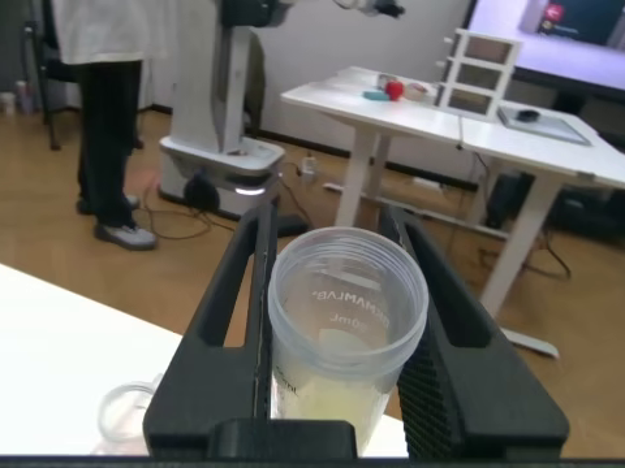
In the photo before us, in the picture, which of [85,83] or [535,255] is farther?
[535,255]

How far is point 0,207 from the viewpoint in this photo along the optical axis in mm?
1816

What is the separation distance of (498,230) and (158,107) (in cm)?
278.6

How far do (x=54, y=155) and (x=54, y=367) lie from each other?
2.477 meters

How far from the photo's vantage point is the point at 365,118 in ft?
4.397

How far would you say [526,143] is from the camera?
141.3 centimetres

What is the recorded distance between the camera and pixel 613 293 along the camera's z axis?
211.3cm

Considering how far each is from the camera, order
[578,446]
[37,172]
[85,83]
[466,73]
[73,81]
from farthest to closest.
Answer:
1. [73,81]
2. [37,172]
3. [466,73]
4. [85,83]
5. [578,446]

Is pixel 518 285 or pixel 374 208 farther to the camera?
pixel 374 208

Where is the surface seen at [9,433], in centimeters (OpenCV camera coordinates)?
(-21.9, 14.5, 29.2)

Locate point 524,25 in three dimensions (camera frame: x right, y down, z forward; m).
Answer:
(1.108, -1.095, 2.255)

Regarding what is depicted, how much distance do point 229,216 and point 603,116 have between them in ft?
7.292

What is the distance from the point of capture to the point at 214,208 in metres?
2.076

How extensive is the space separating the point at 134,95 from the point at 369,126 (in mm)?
861

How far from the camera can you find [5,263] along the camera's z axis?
4.924 feet

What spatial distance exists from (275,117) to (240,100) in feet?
4.226

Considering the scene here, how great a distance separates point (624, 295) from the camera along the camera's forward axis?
210.5 cm

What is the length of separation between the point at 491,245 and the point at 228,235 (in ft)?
4.688

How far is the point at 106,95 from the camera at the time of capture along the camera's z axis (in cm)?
144.5

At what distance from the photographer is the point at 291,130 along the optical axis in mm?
3340

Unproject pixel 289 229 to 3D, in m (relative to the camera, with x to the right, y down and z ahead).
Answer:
(-0.110, -0.021, 2.014)

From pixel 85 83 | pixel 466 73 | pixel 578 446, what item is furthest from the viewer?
pixel 466 73

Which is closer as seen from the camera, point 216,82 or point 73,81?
point 216,82
